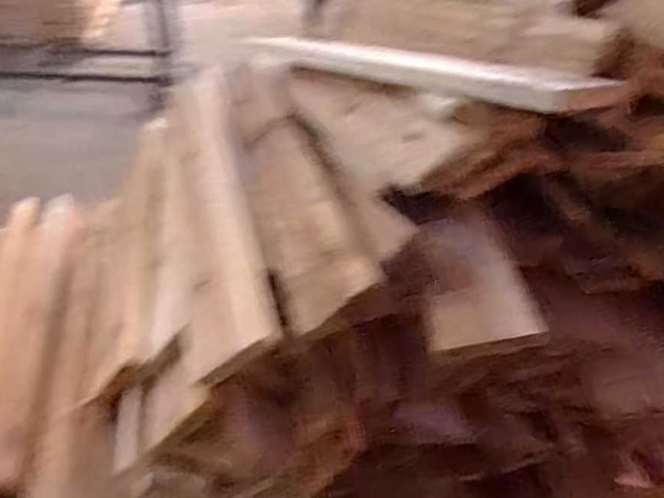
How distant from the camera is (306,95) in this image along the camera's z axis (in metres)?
0.712

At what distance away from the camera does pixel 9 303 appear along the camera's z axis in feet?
2.556

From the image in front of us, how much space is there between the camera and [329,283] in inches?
19.91

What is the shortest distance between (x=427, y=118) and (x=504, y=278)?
16.9 cm

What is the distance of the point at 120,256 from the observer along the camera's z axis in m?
0.720

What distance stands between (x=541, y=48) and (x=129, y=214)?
552 millimetres

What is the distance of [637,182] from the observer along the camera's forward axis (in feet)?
1.998

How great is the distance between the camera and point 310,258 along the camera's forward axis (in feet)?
1.765

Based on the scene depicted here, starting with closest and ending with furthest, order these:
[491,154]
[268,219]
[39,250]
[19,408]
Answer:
[491,154], [268,219], [19,408], [39,250]

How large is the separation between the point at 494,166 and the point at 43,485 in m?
0.562

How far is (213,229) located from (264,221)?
0.209 ft

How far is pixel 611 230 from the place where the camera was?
639 millimetres

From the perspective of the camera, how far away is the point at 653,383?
0.652 meters

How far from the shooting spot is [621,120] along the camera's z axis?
1.941 feet

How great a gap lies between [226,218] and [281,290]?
0.405 ft

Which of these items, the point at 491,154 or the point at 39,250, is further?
the point at 39,250

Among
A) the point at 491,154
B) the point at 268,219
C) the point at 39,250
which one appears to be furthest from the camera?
the point at 39,250

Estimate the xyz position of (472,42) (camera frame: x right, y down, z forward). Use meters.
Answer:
(0.148, -0.218, 0.612)

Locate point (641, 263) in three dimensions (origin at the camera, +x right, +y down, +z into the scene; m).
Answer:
(0.333, 0.015, 0.636)

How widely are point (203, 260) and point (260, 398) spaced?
16.9 cm

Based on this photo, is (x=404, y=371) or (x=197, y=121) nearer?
(x=404, y=371)

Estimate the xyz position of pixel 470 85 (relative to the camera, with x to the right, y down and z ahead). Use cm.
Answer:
(11.4, -13.6, 48.2)
